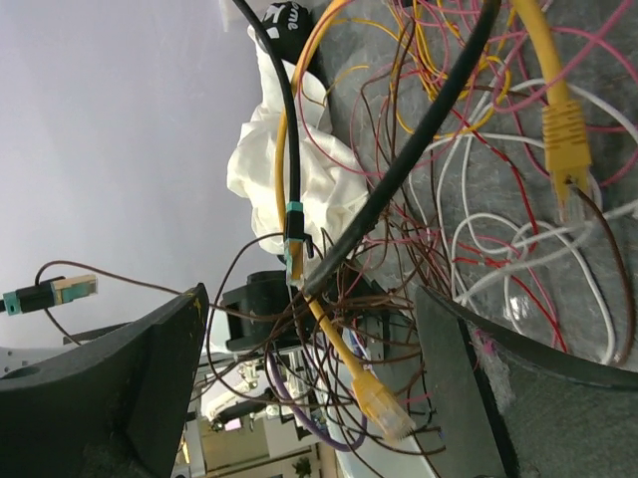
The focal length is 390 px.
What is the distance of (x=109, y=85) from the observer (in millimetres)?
616

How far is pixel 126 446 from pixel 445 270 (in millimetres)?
217

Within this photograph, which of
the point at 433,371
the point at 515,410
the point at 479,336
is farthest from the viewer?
the point at 433,371

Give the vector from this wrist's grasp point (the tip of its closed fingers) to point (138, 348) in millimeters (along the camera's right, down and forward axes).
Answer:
(-39, 4, -60)

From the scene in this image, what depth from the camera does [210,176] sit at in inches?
27.44

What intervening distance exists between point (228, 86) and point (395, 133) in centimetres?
45.6

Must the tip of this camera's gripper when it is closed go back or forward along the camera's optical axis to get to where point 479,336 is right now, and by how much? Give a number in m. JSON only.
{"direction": "back", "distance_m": 0.055}

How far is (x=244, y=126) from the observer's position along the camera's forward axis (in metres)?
0.536

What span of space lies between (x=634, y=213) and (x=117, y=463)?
0.531 feet

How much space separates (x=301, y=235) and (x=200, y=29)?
0.558m

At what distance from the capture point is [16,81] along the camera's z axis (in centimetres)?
58.7

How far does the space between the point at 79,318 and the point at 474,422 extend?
790mm

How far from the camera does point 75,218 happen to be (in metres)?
0.669

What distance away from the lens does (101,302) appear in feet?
2.338

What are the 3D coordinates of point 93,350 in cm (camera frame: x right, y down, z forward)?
(-5.0, 2.5, 8.6)

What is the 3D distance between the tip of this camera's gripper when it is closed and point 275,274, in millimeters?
299

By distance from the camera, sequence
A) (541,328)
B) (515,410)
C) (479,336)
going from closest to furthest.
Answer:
(515,410) < (479,336) < (541,328)

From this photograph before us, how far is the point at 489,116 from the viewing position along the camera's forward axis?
0.181 m

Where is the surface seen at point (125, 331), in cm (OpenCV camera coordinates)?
(-4.9, 2.3, 9.9)

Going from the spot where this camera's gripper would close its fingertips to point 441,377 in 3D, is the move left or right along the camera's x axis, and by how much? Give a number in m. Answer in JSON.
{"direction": "right", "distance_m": 0.039}

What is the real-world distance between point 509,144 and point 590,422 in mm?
149

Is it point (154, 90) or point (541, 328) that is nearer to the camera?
point (541, 328)

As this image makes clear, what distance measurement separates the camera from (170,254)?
0.724m

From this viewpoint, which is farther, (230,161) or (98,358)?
(230,161)

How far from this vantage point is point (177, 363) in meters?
0.112

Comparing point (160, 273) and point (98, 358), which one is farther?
point (160, 273)

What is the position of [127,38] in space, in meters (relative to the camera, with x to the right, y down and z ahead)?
(-0.296, -0.314, 0.600)
